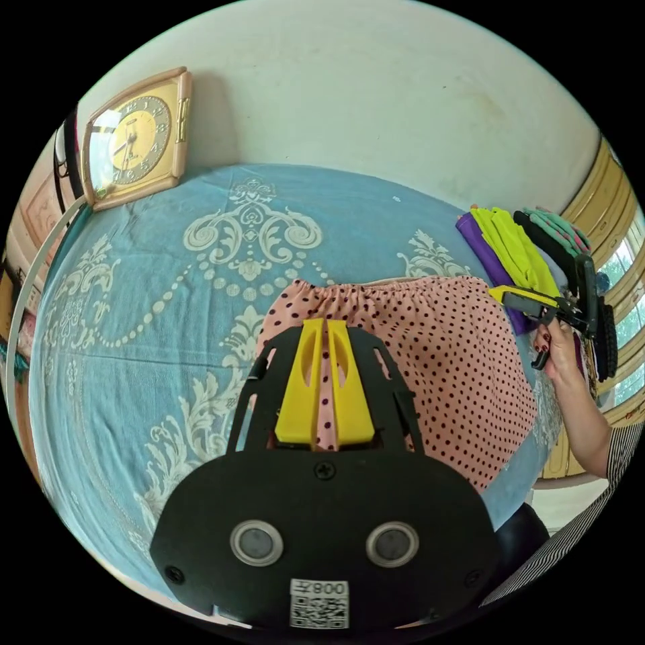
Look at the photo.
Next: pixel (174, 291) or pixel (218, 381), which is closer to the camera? pixel (218, 381)
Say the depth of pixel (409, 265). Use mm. 376
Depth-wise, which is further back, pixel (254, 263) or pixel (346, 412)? pixel (254, 263)
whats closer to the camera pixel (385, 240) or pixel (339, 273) pixel (339, 273)
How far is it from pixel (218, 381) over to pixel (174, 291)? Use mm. 168
